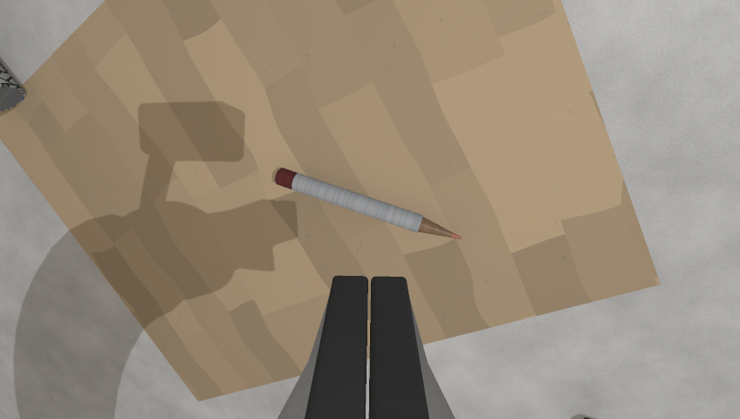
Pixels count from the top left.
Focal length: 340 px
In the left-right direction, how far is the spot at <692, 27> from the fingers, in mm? Right 137 mm.
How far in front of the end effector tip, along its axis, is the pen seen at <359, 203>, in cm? 10.5 cm.
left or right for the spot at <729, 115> Right.
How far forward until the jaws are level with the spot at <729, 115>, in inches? 3.1 in.
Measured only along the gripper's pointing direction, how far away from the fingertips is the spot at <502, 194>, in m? 0.098 m.
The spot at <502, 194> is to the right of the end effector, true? Yes.
